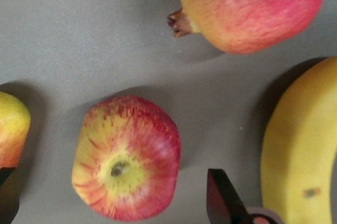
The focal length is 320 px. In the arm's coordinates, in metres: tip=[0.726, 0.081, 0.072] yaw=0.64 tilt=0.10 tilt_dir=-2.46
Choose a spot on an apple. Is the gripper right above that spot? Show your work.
Apple: at (126, 168)
Where the gripper would land: (116, 173)
Offset right in the image ≈ 0.005 m
Offset up in the image ≈ 0.002 m
Image right, in the arm's axes = (cos(yaw), sin(yaw)) = (cos(0.64), sin(0.64)) = (0.802, 0.597)
Image up, in the arm's axes = (-sin(yaw), cos(yaw)) = (-0.597, 0.802)
Move = offset right × image right + offset up × image up = 0.005 × (0.802, 0.597) + 0.002 × (-0.597, 0.802) = (0.003, 0.005) m
Goal = tip + move = (0.726, 0.081) + (0.003, 0.005) = (0.729, 0.086) m
Distance to move = √(0.003² + 0.005²) = 0.006 m
Lined up (within 0.02 m)? 0.006 < 0.02, so yes
